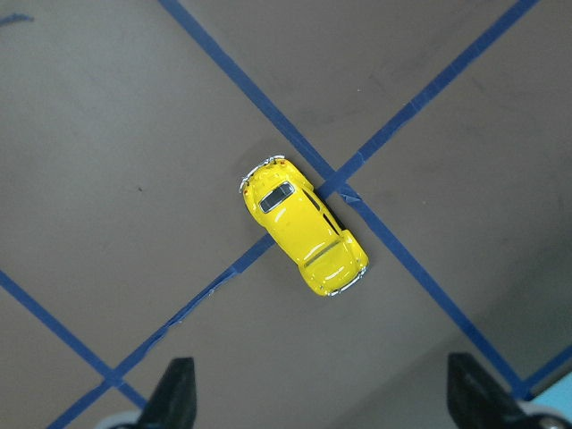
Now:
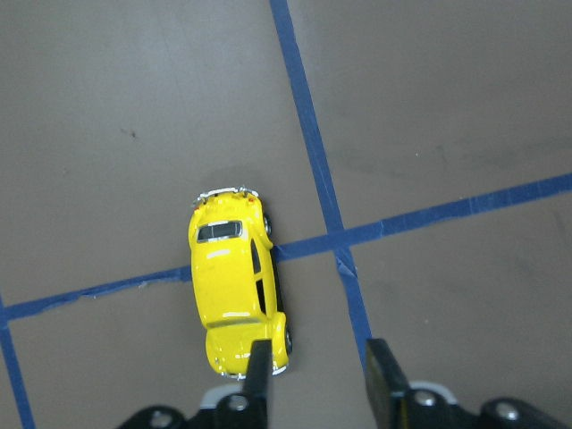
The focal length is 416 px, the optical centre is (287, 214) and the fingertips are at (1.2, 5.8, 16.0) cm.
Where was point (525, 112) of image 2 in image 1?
[417, 19]
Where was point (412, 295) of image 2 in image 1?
[405, 190]
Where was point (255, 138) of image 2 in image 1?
[236, 142]
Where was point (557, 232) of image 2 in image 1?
[480, 92]
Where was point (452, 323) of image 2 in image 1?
[441, 194]
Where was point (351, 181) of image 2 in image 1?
[323, 135]
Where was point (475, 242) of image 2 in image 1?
[429, 130]
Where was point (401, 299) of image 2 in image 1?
[399, 197]
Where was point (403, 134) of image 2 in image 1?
[341, 81]
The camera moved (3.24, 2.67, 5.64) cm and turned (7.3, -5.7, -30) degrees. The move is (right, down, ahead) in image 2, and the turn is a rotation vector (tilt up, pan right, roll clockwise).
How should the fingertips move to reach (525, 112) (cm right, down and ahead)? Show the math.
Match in image 1: (417, 19)
Lens distortion: small
With the camera's turn undone = (417, 19) rotated by (-7.3, 5.7, 30) degrees = (525, 171)
Shift in y = 171 - 112 = 59 px
Pixels from centre = 171 - 214 = -43 px
Depth = (focal length · move down - pixels from centre · move ahead) / shift = (416 · 2.67 - (-43) · 5.64) / 59 = (1110.72 - (-242.52)) / 59 = 1353.24 / 59 = 22.9 cm
Right of the camera = (x - centre x) · depth / focal length = (525 - 287) · 22.9 / 416 = 13.1 cm
Down from the camera = (y - centre y) · depth / focal length = (112 - 214) · 22.9 / 416 = -5.6 cm
From the fingertips = (right, down, depth) - fingertips = (13.1, -5.6, 22.9) - (1.2, 5.8, 16.0) = (11.9, -11.4, 6.9) cm
Between the fingers? no
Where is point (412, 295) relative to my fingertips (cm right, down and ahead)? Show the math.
Match in image 1: (405, 190)
Lens distortion: small
With the camera's turn undone = (405, 190) rotated by (-7.3, 5.7, 30) degrees = (433, 317)
Shift in y = 317 - 295 = 22 px
Pixels from centre = 317 - 214 = 103 px
Depth = (focal length · move down - pixels from centre · move ahead) / shift = (416 · 2.67 - 103 · 5.64) / 22 = (1110.72 - 580.92) / 22 = 529.8 / 22 = 24.1 cm
Right of the camera = (x - centre x) · depth / focal length = (412 - 287) · 24.1 / 416 = 7.2 cm
Down from the camera = (y - centre y) · depth / focal length = (295 - 214) · 24.1 / 416 = 4.7 cm
From the fingertips = (right, down, depth) - fingertips = (7.2, 4.7, 24.1) - (1.2, 5.8, 16.0) = (6.0, -1.1, 8.1) cm
Between the fingers? no
